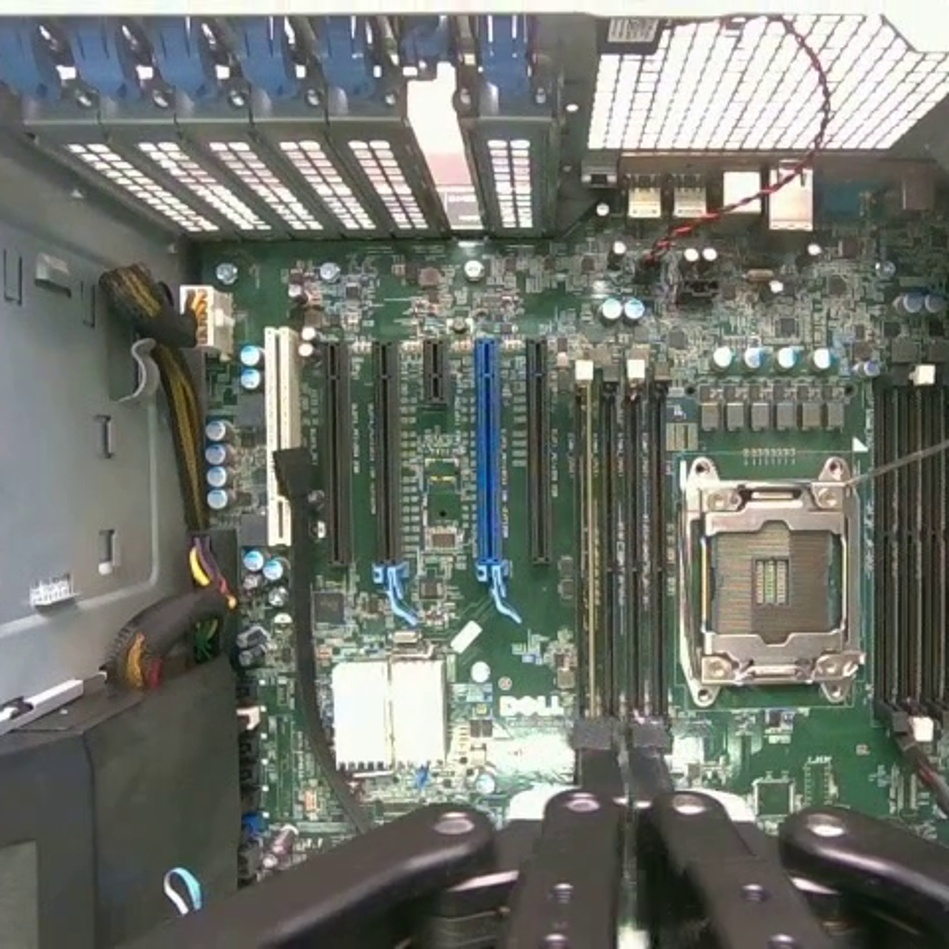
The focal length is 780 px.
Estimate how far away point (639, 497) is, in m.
0.322
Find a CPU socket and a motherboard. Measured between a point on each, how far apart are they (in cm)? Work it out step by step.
CPU socket: at (768, 548), depth ≈ 32.3 cm
Motherboard: at (602, 453), depth ≈ 32.1 cm
Gap in the image plane ≈ 7.9 cm
Depth gap = 32.3 - 32.1 = 0.2 cm
Distance = sqrt(gap in the image plane^2 + depth gap^2) = sqrt(7.9^2 + 0.2^2) = 7.9 cm
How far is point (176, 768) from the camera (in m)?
0.249
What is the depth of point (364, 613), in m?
0.322
